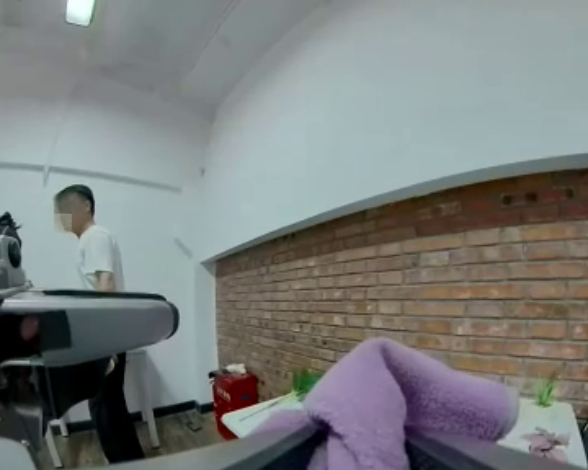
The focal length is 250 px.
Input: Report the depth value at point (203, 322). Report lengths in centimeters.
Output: 227.0 cm
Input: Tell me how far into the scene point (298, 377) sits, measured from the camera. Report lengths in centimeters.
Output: 62.7 cm
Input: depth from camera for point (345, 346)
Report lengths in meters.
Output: 0.991 m
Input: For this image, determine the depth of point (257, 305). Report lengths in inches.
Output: 65.5 in
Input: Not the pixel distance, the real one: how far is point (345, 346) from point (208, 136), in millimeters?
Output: 2657 mm
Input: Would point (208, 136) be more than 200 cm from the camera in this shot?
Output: yes
